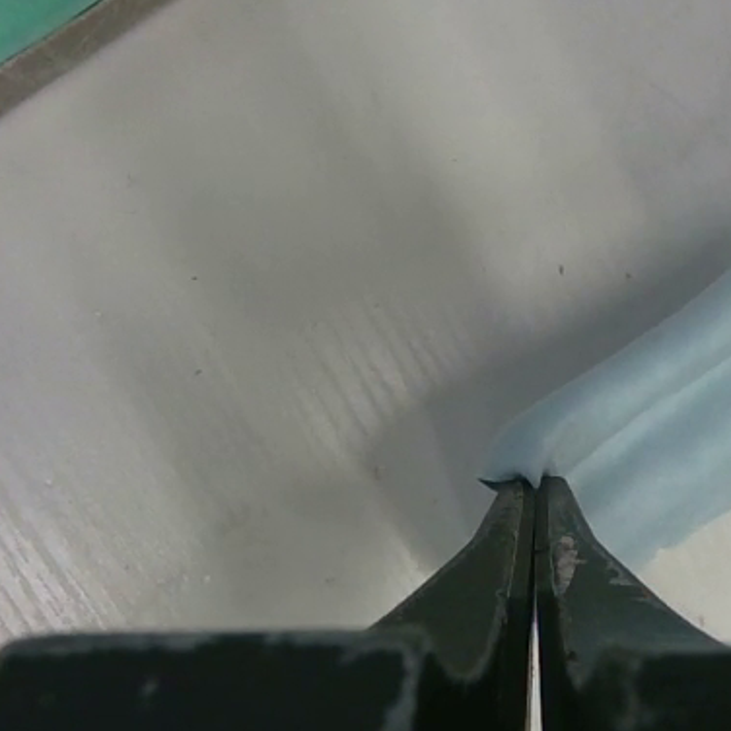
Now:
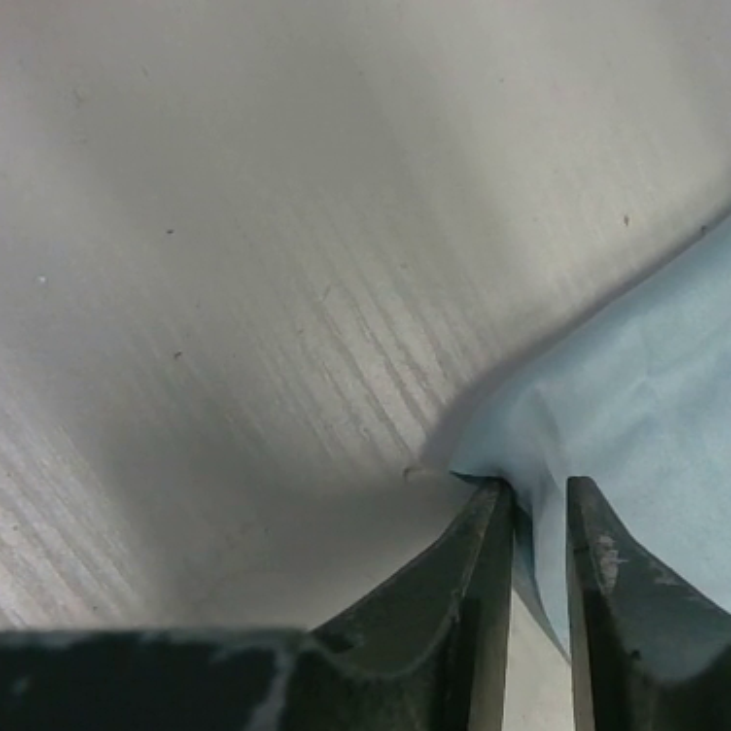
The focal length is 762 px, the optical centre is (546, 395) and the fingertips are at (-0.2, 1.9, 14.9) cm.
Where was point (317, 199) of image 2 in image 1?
[310, 253]
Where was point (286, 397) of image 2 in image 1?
[281, 406]
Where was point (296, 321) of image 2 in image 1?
[290, 348]
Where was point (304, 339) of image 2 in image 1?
[296, 361]
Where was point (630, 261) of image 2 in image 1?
[567, 304]
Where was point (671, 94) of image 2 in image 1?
[599, 168]
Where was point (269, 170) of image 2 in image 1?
[273, 232]
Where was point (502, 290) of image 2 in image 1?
[456, 326]
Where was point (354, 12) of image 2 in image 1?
[347, 109]
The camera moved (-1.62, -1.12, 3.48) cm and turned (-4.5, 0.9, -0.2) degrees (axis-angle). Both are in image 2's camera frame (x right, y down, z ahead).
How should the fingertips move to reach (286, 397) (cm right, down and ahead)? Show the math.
Same point in image 1: (281, 406)
Lens distortion: small
With the camera's turn undone = (281, 406) rotated by (4.5, -0.9, 0.2) degrees = (267, 345)
Parallax in y = 345 - 397 = -52 px
Pixels from centre = 345 - 395 = -50 px
Depth = (focal length · move down - pixels from centre · move ahead) / parallax = (762 · (-1.12) - (-50) · 3.48) / (-52) = (-853.44 - (-174)) / (-52) = -679.44 / (-52) = 13.1 cm
Right of the camera = (x - centre x) · depth / focal length = (286 - 546) · 13.1 / 762 = -4.5 cm
Down from the camera = (y - centre y) · depth / focal length = (397 - 395) · 13.1 / 762 = 0.0 cm
Offset = (right, down, depth) - fingertips = (-4.5, 0.0, 13.1) - (-0.2, 1.9, 14.9) = (-4.3, -1.9, -1.8) cm
Between the fingers? no
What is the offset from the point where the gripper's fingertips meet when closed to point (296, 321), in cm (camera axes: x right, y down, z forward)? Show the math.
Same point in image 1: (290, 348)
Lens distortion: small
With the camera's turn undone = (290, 348) rotated by (4.5, -0.9, 0.2) degrees = (275, 286)
Parallax in y = 286 - 321 = -35 px
Pixels from centre = 286 - 395 = -109 px
Depth = (focal length · move down - pixels from centre · move ahead) / parallax = (762 · (-1.12) - (-109) · 3.48) / (-35) = (-853.44 - (-379.32)) / (-35) = -474.12 / (-35) = 13.5 cm
Right of the camera = (x - centre x) · depth / focal length = (296 - 546) · 13.5 / 762 = -4.4 cm
Down from the camera = (y - centre y) · depth / focal length = (321 - 395) · 13.5 / 762 = -1.3 cm
Offset = (right, down, depth) - fingertips = (-4.4, -1.3, 13.5) - (-0.2, 1.9, 14.9) = (-4.2, -3.2, -1.4) cm
Between the fingers? no
